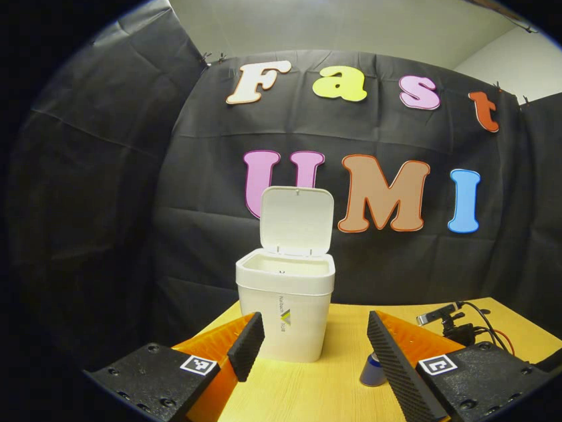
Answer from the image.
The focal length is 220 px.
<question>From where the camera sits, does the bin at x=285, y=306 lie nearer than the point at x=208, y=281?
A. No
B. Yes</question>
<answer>B</answer>
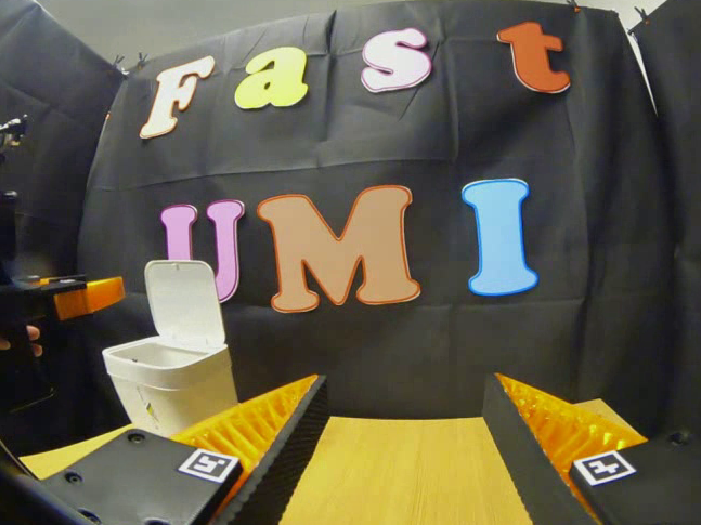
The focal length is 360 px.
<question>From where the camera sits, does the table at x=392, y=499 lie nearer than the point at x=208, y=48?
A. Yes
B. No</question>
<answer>A</answer>
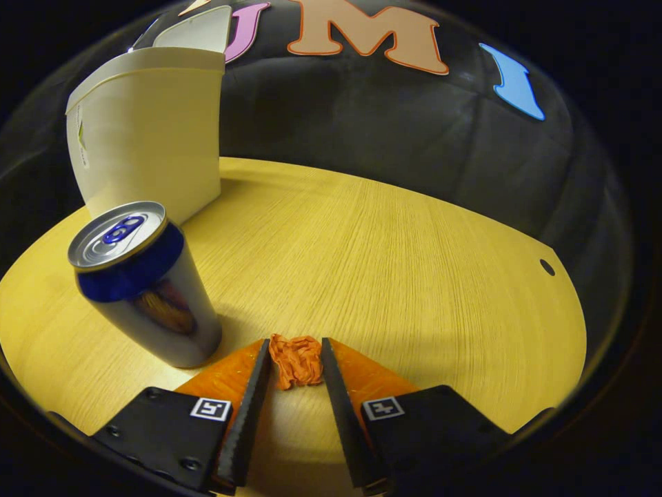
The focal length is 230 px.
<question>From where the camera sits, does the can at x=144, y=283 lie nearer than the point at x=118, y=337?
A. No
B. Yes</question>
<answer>B</answer>
